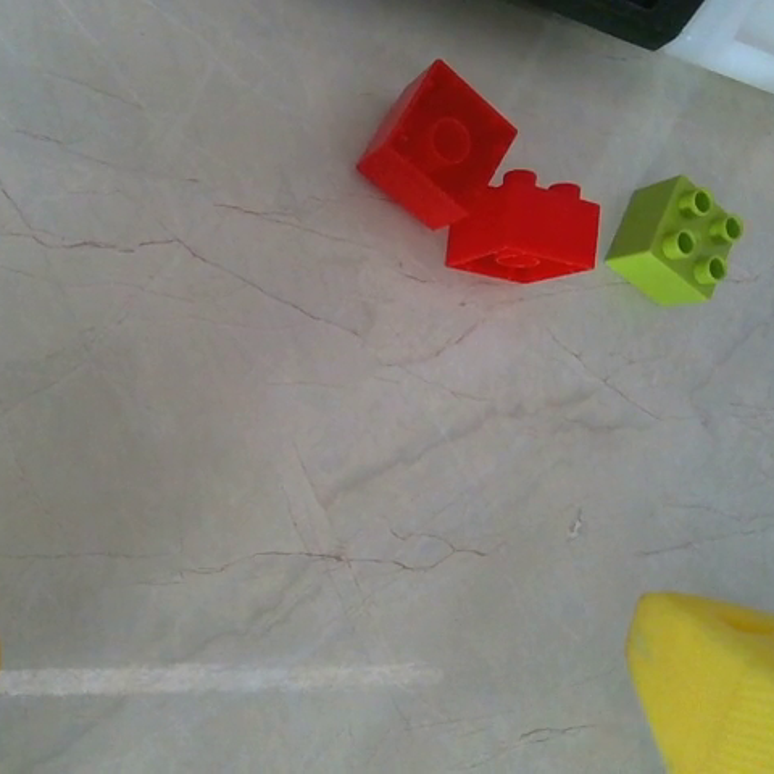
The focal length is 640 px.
**Question:** Gripper's leading side when heading for the green lego at <674, 241>, camera view: left or right?
**Answer:** Right

**Question:** Sweeping your eyes across from the left edge, would the green lego at <674, 241> be seen after or before the midpoint?
**Answer:** After

